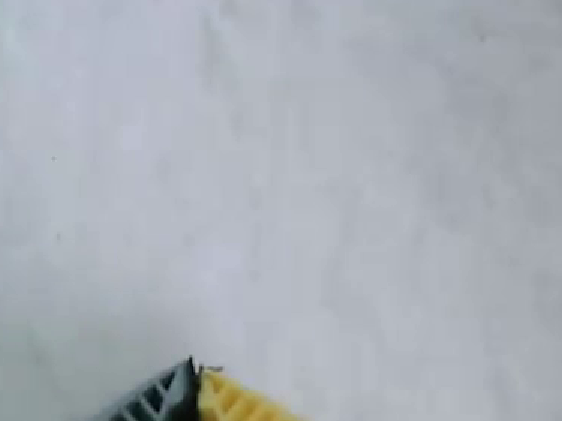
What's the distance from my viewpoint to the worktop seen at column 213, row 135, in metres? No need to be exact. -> 0.16m
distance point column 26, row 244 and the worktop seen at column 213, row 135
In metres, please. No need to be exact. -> 0.05m
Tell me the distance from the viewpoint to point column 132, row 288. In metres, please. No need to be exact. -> 0.15m
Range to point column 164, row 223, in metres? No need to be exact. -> 0.15m
